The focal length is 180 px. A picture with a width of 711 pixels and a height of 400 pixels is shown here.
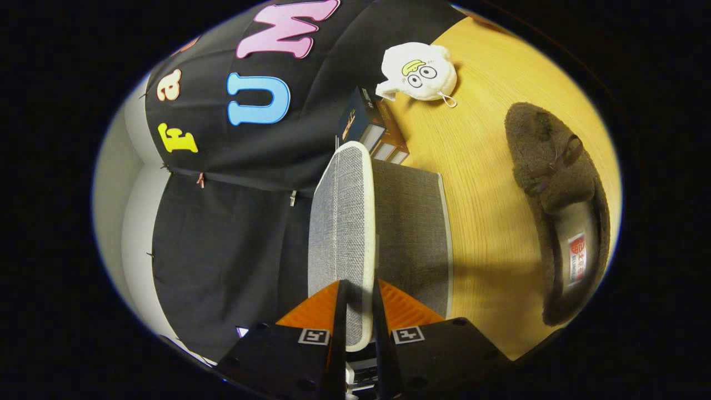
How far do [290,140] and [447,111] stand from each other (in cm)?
75.7

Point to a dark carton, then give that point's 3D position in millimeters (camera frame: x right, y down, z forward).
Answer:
[366,125], at (12, -178, 313)

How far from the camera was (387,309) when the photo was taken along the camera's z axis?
94 mm

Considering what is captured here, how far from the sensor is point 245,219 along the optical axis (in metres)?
0.972

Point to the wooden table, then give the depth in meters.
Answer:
(489, 183), 0.207 meters

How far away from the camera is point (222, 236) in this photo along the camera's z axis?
0.871 meters

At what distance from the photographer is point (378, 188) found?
216mm

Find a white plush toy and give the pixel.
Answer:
(420,71)

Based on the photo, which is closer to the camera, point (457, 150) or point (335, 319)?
point (335, 319)

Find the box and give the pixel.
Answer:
(414, 233)

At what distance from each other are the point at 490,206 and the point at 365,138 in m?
0.261

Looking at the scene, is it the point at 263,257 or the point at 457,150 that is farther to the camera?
the point at 263,257

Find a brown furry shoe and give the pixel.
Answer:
(555, 183)

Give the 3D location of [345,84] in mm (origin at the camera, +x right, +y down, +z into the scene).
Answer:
(-55, -531, 535)

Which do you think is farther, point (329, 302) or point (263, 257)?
point (263, 257)

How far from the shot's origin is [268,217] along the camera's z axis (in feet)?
3.369

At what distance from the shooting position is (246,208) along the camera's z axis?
39.33 inches

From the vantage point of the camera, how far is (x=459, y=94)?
9.49 inches

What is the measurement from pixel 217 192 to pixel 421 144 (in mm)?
1268

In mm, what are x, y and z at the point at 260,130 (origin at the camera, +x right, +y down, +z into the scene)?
(-485, -430, 718)

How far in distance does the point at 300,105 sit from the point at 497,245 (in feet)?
2.683

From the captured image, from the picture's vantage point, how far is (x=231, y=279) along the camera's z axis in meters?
0.780
